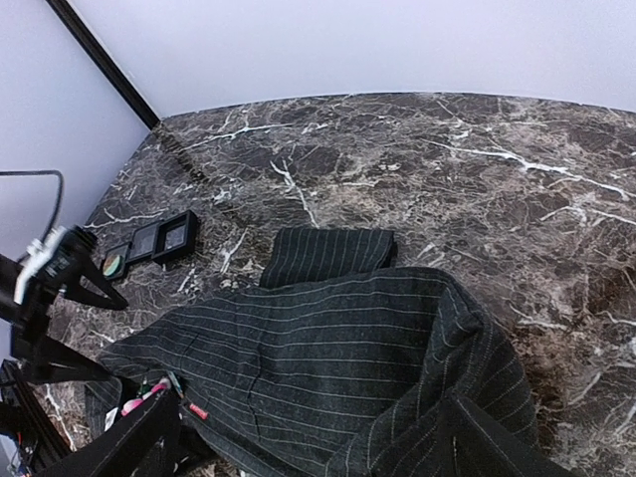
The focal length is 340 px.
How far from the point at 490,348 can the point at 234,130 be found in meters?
0.58

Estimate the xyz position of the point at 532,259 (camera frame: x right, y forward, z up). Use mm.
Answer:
(214, 294, -21)

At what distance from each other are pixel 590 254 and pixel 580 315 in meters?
0.07

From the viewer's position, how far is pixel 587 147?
1.082ft

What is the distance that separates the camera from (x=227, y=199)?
0.50m

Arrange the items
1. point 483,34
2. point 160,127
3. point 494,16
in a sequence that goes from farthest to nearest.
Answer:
point 160,127
point 483,34
point 494,16

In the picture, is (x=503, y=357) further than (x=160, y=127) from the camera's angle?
No

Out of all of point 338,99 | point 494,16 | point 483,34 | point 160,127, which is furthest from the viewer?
point 160,127

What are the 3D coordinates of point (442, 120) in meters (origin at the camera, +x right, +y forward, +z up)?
(0.175, 0.438, 0.164)

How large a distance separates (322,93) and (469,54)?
26.5 centimetres

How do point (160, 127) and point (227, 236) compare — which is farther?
point (160, 127)

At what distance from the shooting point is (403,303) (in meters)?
0.22

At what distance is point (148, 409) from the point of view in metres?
0.08

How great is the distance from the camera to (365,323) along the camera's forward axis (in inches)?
8.55

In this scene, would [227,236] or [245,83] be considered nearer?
[227,236]

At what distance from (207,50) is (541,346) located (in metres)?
0.69

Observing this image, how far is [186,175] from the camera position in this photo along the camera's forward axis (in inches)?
22.91

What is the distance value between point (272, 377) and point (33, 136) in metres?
0.73

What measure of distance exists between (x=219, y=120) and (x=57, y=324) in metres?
0.52

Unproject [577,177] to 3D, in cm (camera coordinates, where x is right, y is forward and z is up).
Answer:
(30.5, 31.6, 7.1)

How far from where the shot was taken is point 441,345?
15.8 cm

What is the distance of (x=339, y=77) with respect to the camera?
1.727ft

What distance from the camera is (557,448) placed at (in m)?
0.20
